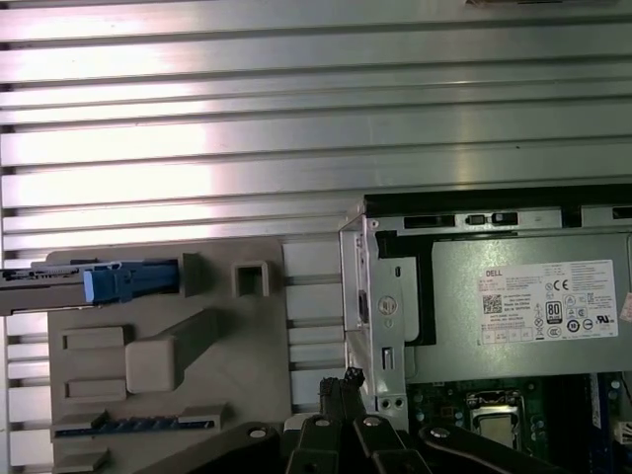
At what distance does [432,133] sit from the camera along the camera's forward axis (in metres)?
0.373

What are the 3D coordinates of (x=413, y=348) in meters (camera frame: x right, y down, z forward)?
(0.052, 0.057, 0.207)

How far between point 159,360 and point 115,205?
0.205 metres

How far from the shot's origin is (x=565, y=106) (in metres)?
0.376

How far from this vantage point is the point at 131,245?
364 mm

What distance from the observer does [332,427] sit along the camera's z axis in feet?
0.349

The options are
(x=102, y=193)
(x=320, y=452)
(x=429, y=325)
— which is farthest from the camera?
(x=102, y=193)

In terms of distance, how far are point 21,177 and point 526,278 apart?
0.429m

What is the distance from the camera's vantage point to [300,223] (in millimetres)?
368

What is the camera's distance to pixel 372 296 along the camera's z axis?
0.196 m

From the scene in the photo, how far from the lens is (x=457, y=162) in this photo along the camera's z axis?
0.372 m

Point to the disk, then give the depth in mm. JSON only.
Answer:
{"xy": [59, 281], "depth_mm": 209}

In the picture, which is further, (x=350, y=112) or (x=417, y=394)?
(x=350, y=112)

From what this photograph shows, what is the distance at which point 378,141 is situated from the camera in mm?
371

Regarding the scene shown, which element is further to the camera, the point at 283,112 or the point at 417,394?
the point at 283,112

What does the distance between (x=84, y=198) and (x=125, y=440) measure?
0.226m

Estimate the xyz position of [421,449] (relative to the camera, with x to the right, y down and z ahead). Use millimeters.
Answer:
(28, 55, 102)

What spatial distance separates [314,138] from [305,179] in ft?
0.130
